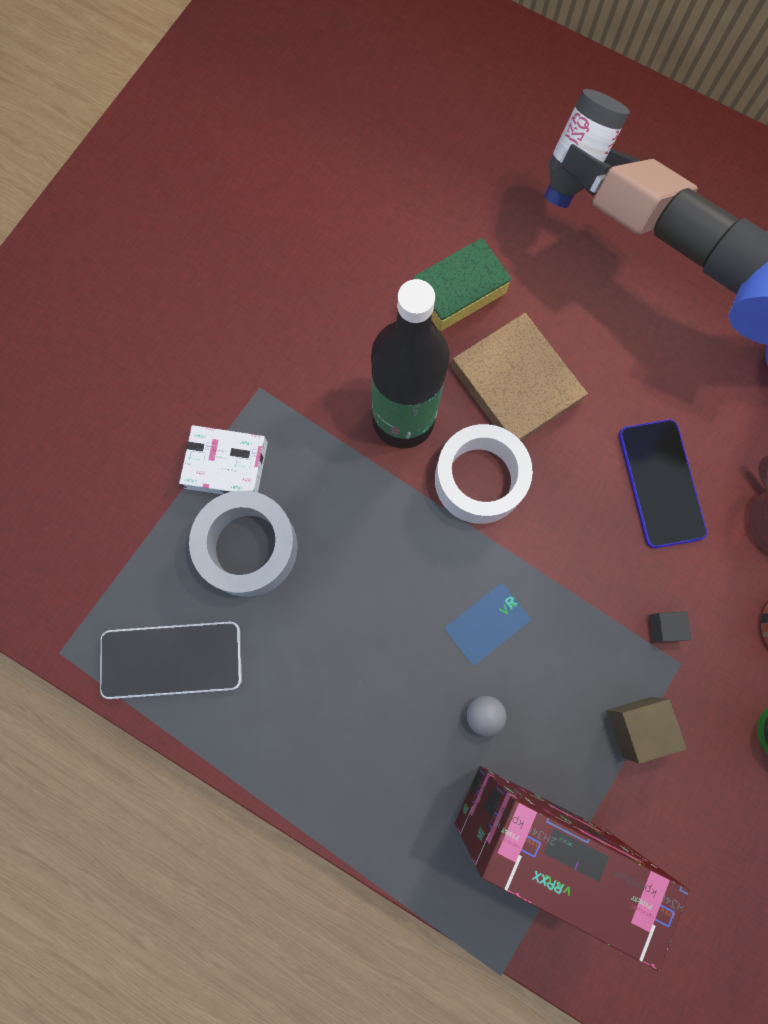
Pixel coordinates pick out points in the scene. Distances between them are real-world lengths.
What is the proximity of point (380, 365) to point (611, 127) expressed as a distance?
13.20 inches

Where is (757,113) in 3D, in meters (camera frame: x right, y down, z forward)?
(0.496, -0.529, 0.970)

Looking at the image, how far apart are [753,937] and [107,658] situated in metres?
0.759

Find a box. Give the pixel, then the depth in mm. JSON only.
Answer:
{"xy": [518, 378], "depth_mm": 873}

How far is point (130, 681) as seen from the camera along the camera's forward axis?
81.5 centimetres

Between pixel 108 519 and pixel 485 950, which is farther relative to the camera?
pixel 108 519

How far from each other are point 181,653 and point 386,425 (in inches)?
13.55

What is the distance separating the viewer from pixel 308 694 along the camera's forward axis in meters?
0.821

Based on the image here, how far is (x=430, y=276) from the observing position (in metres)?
0.889

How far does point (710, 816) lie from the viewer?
799mm

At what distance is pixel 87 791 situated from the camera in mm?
1509

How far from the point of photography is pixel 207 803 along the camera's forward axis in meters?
1.507

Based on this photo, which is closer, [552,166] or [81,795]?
[552,166]

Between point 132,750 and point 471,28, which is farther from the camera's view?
point 132,750

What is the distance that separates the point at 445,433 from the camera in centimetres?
88.6

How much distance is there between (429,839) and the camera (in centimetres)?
79.1

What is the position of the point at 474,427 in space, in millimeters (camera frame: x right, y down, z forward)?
(104, -97, 837)

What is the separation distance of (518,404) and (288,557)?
32.4 cm
